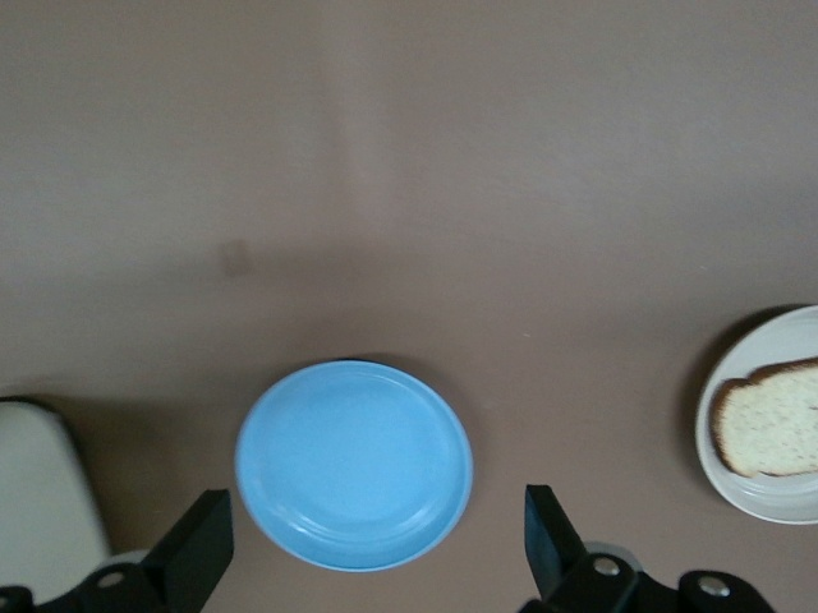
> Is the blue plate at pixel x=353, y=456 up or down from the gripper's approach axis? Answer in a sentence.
Go down.
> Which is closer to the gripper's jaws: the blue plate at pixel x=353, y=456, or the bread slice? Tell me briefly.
The blue plate.
